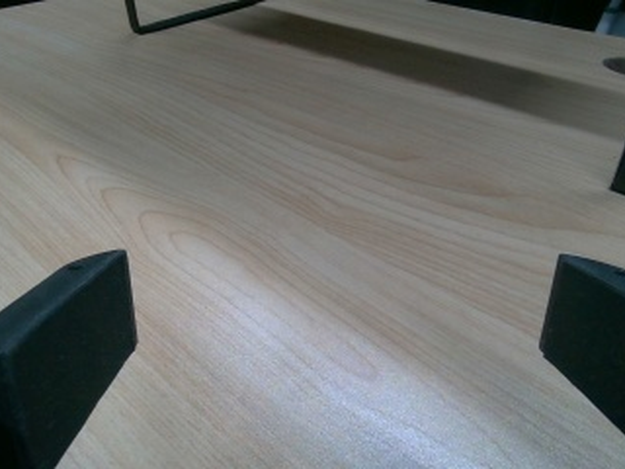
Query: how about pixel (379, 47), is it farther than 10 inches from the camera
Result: Yep.
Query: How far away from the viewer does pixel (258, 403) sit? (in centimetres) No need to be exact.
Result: 19 centimetres.
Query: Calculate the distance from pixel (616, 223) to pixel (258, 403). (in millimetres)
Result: 264 millimetres.
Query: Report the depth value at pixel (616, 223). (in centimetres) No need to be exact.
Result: 29 centimetres.
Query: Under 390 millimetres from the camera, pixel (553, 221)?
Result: Yep.
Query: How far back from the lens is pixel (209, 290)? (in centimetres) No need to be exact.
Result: 24 centimetres.
